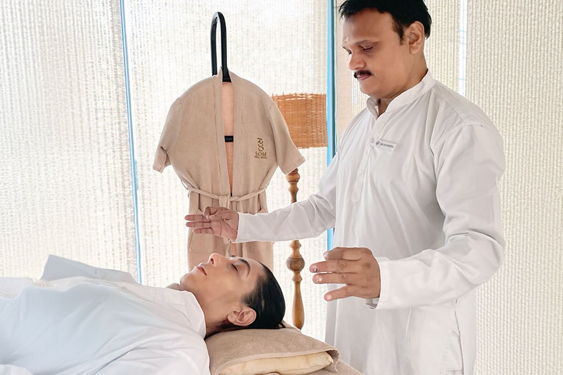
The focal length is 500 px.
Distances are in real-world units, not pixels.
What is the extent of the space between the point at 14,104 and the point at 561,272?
247cm

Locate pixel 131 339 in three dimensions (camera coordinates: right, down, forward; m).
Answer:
(-0.39, 0.40, 1.31)

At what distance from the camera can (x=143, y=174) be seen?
2682mm

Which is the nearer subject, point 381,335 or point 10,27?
point 381,335

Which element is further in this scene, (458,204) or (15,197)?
(15,197)

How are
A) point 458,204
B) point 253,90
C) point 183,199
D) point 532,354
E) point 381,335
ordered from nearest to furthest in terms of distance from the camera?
point 458,204
point 381,335
point 532,354
point 253,90
point 183,199

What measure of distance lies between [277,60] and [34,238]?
161 centimetres

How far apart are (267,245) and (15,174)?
4.21 feet

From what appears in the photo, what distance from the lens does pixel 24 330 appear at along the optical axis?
53.9 inches

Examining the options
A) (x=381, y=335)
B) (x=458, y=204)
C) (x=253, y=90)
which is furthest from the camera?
(x=253, y=90)

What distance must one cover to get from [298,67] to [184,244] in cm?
122

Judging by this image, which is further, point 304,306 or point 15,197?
point 304,306

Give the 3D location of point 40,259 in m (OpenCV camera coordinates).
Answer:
(-1.22, 0.36, 2.54)

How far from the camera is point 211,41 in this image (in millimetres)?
2225

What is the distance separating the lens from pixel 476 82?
2092 mm

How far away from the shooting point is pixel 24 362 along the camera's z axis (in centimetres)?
134

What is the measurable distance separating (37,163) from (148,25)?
2.94 feet

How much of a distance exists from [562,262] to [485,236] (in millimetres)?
720

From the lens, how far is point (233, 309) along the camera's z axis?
1644mm

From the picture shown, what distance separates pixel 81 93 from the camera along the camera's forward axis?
252 cm

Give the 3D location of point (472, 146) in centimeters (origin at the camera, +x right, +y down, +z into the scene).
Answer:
(50, -11, 131)

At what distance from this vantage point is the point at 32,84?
7.97 ft

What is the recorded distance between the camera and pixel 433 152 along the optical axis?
142cm
